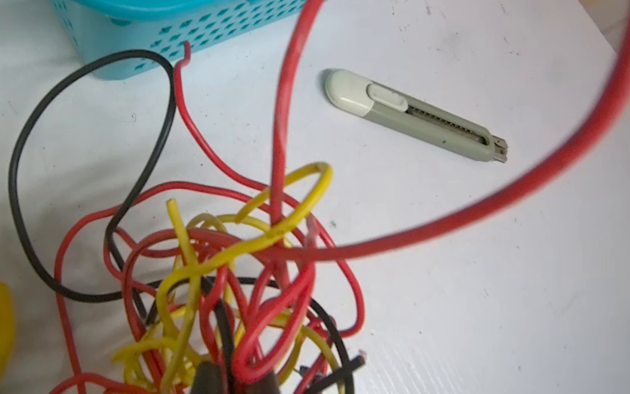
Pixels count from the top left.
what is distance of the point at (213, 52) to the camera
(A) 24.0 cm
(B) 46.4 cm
(A) 24.0 cm
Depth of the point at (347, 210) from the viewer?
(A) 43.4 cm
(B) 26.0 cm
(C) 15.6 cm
(B) 26.0 cm
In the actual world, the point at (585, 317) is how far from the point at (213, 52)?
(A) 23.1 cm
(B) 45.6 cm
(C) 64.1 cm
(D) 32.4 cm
(D) 32.4 cm
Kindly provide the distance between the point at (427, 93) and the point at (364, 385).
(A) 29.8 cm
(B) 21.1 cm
(B) 21.1 cm
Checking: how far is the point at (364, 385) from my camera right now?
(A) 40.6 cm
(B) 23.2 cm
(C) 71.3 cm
(B) 23.2 cm
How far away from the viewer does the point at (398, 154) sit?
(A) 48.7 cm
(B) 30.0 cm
(B) 30.0 cm
